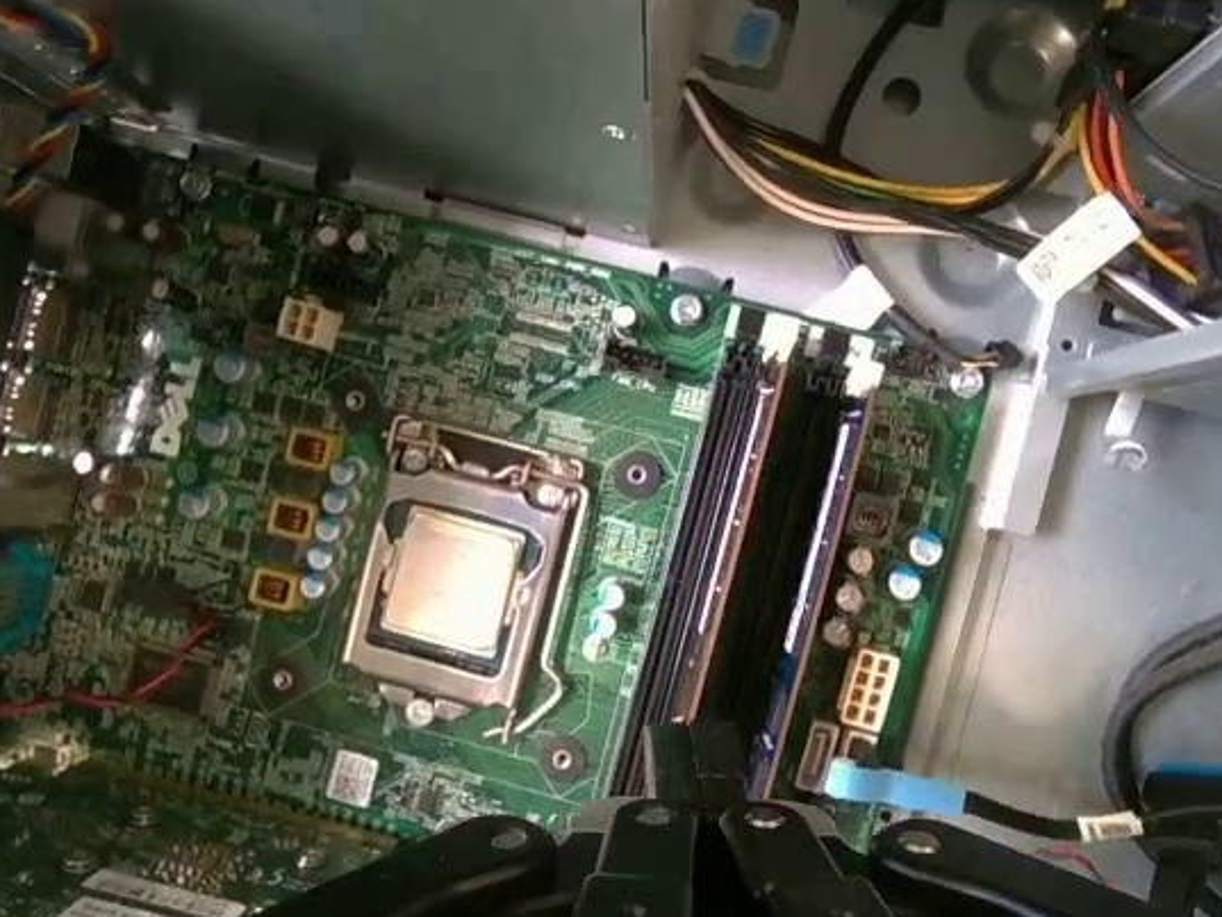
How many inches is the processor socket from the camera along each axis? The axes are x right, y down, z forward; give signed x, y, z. (-1.7, 0.9, 8.9)
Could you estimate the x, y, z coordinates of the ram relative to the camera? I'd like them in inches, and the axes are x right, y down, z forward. (1.0, 0.5, 7.7)
